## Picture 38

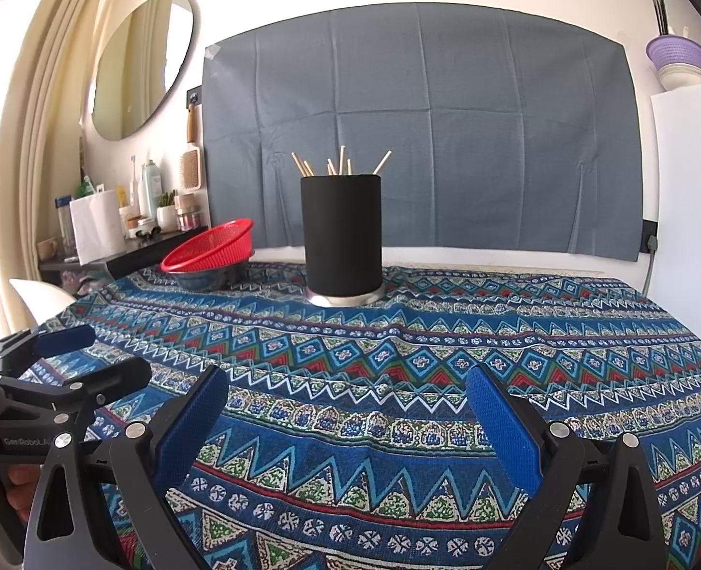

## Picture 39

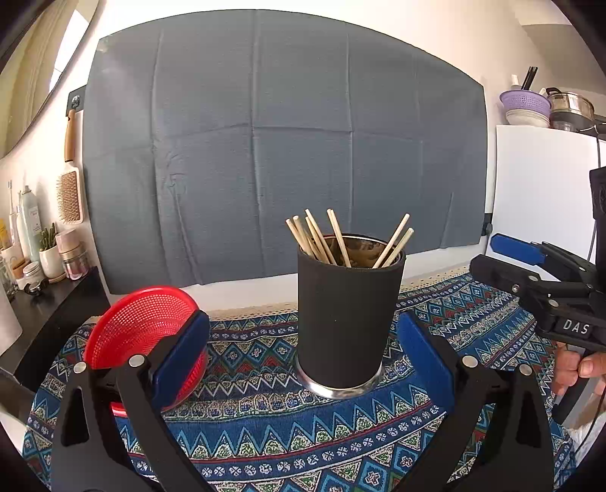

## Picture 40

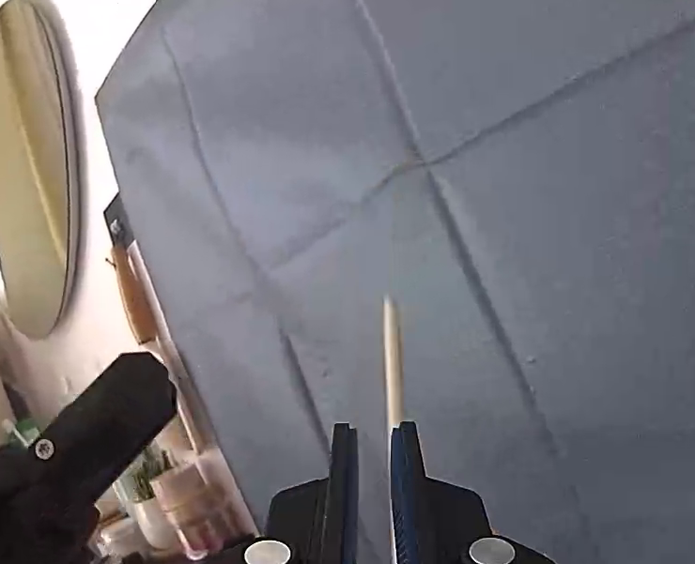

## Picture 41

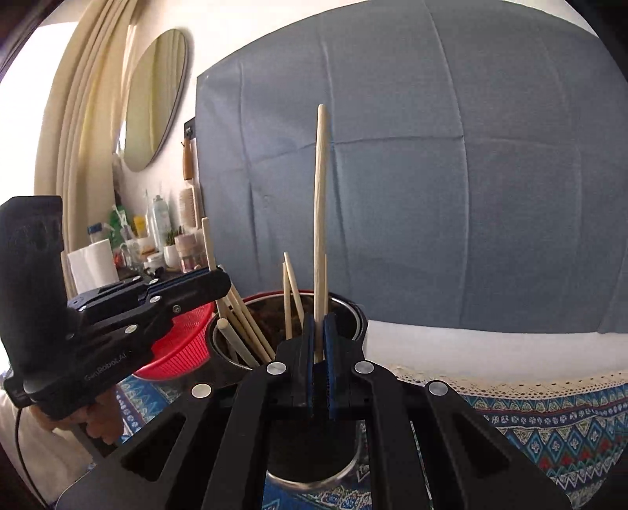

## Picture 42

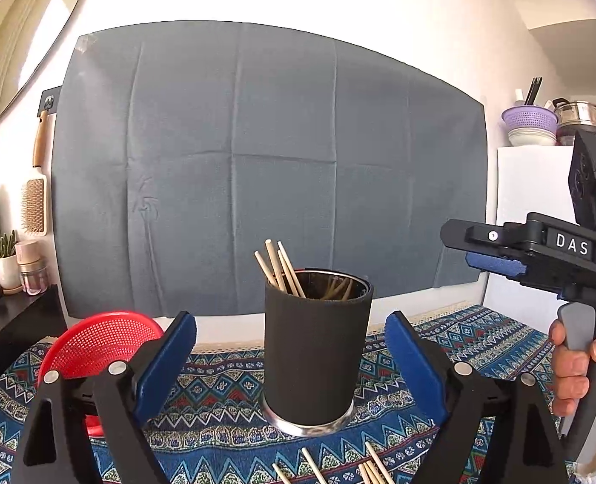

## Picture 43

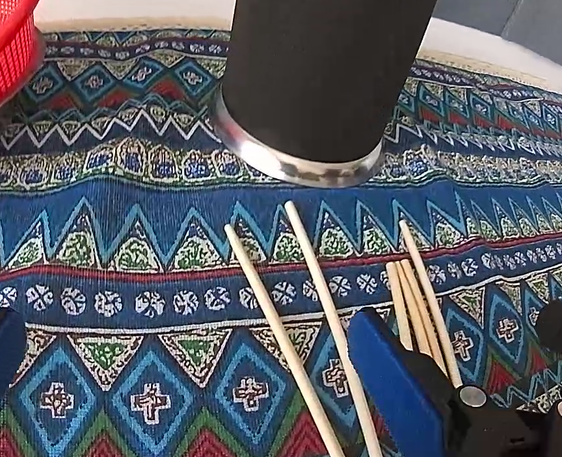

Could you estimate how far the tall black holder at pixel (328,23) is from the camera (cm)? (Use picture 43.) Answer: 16.3
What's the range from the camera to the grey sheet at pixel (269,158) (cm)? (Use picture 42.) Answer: 47.1
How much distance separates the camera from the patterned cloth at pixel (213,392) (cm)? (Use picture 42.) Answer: 28.6
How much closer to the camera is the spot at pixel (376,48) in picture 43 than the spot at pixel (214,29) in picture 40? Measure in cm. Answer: 28.7
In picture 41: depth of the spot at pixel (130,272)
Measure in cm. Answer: 61.8
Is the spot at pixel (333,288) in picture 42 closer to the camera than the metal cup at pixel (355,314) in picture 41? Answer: No
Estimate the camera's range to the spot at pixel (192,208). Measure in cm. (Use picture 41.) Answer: 55.6
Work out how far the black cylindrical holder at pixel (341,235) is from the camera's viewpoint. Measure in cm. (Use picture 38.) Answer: 36.0
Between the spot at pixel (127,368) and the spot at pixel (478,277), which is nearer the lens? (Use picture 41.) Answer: spot at pixel (127,368)
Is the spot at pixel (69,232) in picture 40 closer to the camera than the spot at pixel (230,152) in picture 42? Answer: No
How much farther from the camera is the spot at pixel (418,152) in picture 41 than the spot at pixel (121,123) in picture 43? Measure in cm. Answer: 8.8
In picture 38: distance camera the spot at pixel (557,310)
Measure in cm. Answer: 32.4
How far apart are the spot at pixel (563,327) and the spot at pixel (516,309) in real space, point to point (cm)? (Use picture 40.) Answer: 3.1
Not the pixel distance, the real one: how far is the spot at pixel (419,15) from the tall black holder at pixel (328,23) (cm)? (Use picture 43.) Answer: 4.8
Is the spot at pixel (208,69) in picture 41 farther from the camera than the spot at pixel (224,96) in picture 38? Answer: No
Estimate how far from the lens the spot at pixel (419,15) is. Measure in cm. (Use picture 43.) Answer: 16.7
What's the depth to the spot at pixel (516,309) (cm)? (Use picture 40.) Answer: 32.9
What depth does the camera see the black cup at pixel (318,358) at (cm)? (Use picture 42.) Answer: 21.9
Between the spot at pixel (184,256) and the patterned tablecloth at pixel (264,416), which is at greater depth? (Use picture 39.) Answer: spot at pixel (184,256)
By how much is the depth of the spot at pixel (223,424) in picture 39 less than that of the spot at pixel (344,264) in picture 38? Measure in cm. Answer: 18.9
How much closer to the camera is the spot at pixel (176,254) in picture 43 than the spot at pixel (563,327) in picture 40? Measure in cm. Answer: 13.4
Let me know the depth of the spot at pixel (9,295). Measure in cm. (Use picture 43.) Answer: 13.6
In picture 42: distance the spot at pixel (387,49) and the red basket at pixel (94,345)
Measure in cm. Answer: 84.3
